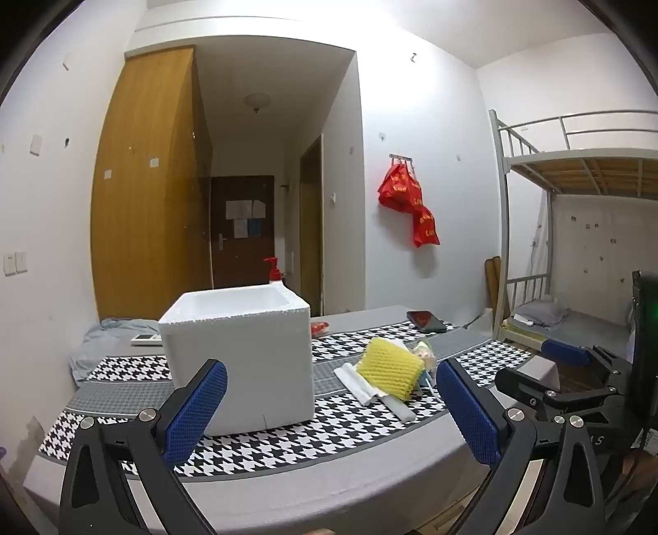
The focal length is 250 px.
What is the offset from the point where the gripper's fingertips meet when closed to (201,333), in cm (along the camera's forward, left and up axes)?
(10.9, 13.6, -1.5)

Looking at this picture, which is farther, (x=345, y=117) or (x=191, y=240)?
(x=191, y=240)

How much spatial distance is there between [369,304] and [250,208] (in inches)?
115.44

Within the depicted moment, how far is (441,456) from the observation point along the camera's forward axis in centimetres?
22.7

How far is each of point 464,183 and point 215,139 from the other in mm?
3454

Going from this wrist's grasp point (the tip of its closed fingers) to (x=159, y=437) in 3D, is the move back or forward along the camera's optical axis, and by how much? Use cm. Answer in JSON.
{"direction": "back", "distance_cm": 7.3}

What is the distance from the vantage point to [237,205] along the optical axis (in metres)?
3.71

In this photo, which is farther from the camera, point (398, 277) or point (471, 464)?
point (398, 277)

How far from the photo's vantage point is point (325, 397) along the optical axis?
14.54 inches

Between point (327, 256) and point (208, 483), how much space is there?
2.19 metres

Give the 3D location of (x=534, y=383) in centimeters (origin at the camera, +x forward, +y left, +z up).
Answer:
(11.4, -12.9, -6.1)

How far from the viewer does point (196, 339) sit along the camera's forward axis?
0.24m

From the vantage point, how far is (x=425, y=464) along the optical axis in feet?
0.72

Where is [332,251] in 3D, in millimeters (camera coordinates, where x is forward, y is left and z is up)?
(2187, -17, 307)

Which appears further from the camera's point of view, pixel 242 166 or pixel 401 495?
pixel 242 166

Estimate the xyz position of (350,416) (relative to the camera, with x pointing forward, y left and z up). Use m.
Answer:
(0.322, -0.027, -0.182)

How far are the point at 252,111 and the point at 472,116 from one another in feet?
8.19

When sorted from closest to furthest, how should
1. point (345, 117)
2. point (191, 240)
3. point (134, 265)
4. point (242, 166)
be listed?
1. point (134, 265)
2. point (345, 117)
3. point (191, 240)
4. point (242, 166)

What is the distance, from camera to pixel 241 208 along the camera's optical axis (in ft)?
12.27

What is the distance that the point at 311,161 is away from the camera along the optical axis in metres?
2.61

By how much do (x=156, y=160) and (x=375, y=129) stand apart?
1.49 metres

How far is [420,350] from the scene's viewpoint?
0.41 meters

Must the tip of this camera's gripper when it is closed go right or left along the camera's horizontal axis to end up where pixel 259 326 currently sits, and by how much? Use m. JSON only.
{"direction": "left", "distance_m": 0.077}

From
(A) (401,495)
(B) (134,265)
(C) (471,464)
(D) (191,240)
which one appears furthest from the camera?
(D) (191,240)

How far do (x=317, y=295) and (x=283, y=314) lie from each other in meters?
2.87

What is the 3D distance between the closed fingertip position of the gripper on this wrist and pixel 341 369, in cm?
33.4

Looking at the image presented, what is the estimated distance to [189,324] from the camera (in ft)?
0.77
